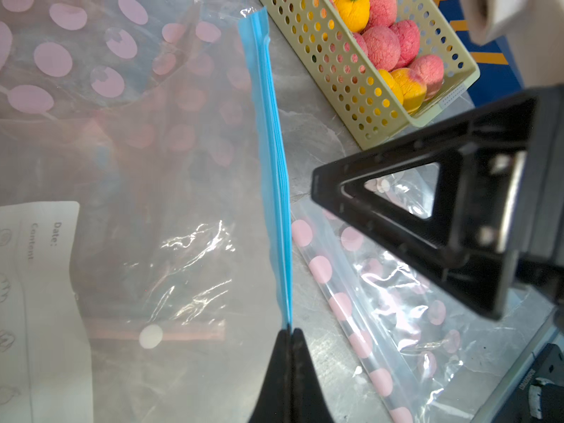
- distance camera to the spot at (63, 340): 177 mm
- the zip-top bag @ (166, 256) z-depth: 212 mm
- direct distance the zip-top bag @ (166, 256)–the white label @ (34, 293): 85 mm
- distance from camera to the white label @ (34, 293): 178 mm
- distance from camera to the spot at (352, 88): 287 mm
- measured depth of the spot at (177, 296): 208 mm
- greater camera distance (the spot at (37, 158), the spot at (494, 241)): The spot at (37, 158)
